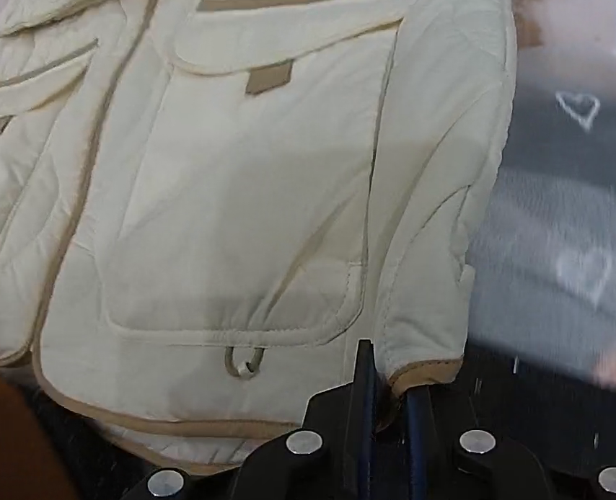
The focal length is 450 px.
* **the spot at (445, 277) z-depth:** 109 millimeters
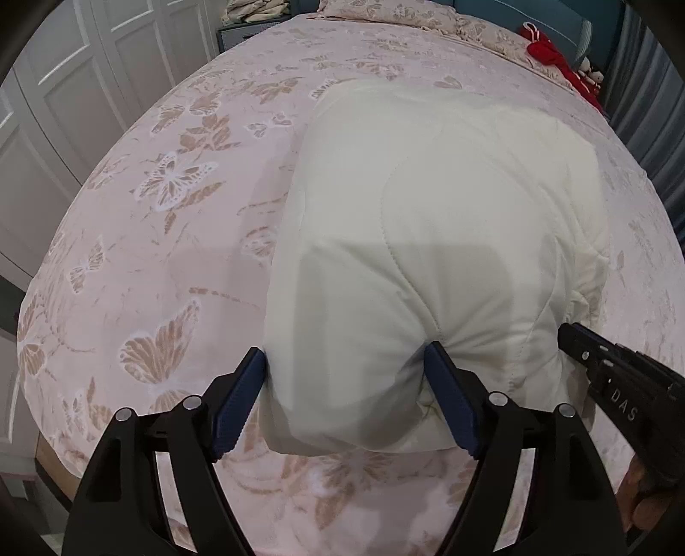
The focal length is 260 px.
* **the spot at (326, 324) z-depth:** 105 millimeters
